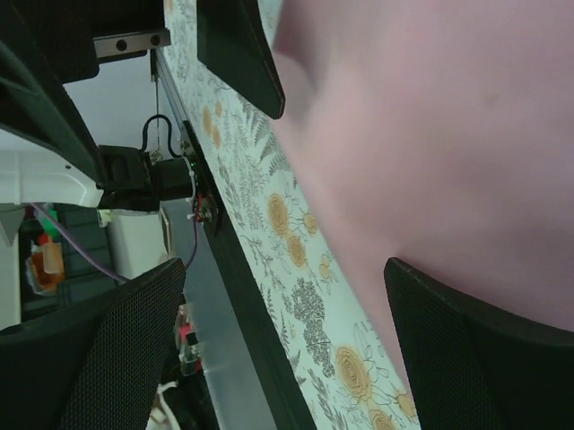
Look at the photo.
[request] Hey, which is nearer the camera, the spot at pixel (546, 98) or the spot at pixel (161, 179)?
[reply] spot at pixel (546, 98)
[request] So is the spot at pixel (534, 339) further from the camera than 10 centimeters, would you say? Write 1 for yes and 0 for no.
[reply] 0
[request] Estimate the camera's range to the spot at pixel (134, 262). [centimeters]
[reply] 244.7
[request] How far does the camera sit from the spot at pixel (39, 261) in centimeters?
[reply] 240.9
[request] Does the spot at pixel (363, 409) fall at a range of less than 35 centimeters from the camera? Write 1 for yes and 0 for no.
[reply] 1
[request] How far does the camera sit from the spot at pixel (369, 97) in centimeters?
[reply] 16.6
